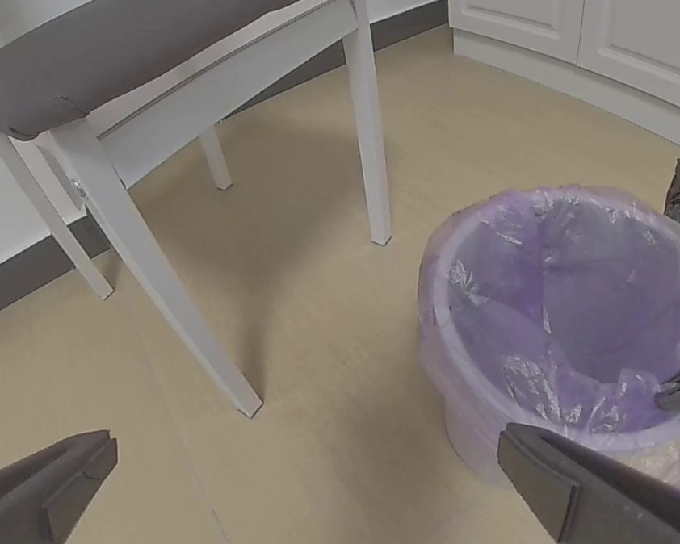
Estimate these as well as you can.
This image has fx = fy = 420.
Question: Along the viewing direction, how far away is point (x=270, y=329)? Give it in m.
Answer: roughly 0.595 m

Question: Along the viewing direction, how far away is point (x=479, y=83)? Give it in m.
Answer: roughly 0.986 m

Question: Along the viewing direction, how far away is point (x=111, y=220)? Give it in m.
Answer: roughly 0.261 m

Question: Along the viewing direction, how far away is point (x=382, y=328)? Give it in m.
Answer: roughly 0.571 m

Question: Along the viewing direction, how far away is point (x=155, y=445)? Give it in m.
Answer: roughly 0.495 m

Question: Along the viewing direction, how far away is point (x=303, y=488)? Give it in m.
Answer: roughly 0.448 m

